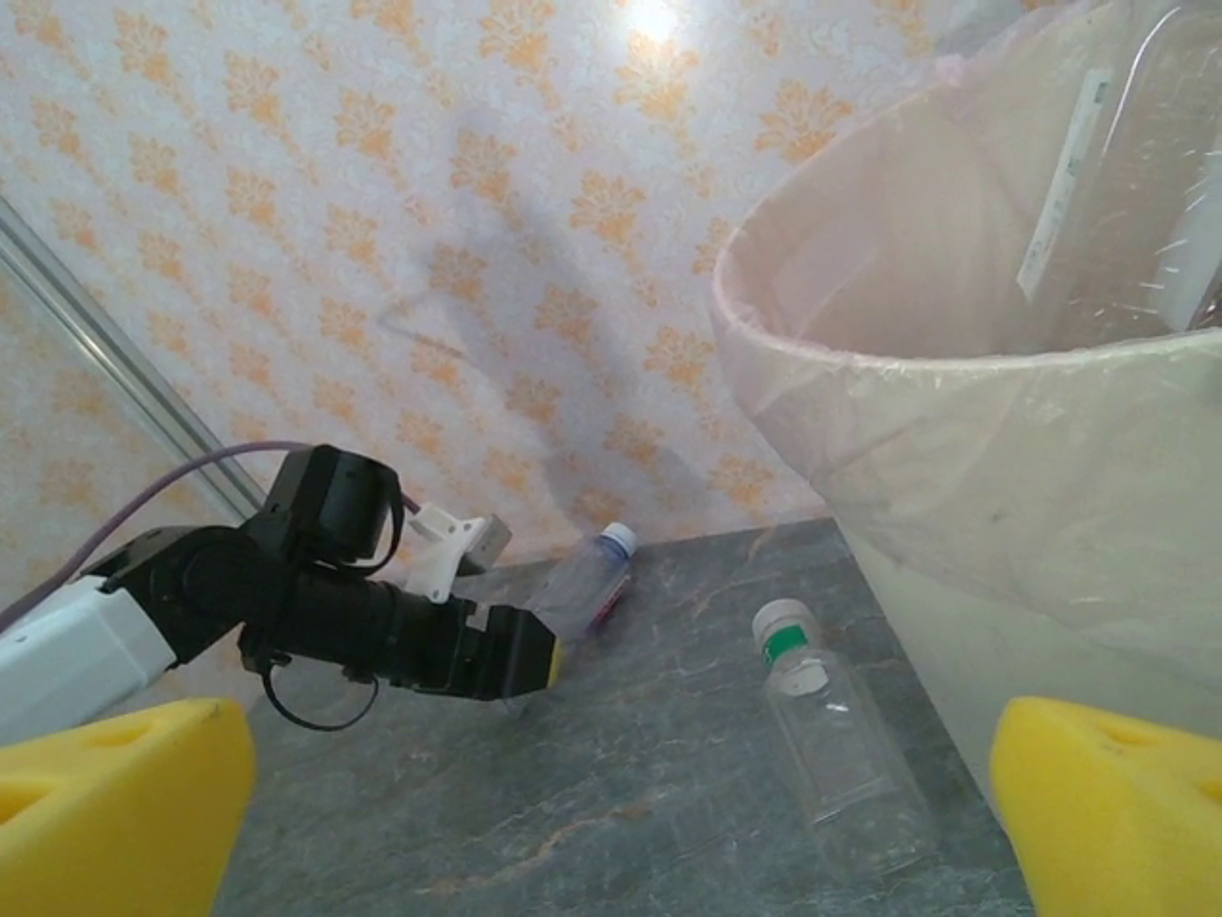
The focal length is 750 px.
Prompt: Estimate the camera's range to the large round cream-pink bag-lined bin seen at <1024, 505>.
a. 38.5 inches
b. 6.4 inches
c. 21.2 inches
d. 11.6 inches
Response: b

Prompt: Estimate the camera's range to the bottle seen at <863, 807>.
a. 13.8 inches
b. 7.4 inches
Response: a

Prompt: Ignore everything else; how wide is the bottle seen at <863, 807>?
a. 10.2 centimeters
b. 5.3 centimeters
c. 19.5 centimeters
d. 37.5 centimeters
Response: b

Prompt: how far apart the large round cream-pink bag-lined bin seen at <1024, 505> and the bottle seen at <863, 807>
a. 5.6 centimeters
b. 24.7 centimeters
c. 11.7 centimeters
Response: b

